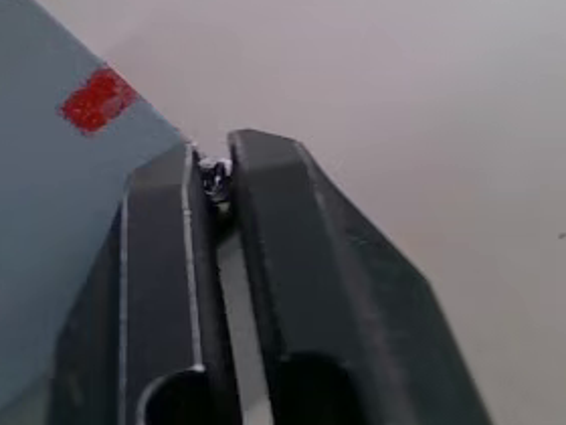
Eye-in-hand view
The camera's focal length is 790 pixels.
The small screw at (x=215, y=185) is at a depth of 10.9 cm.
Point (x=67, y=175) is at a depth of 10.7 cm.
Point (x=150, y=37) is at a depth of 19.0 cm.
Point (x=45, y=122) is at a depth of 11.3 cm.
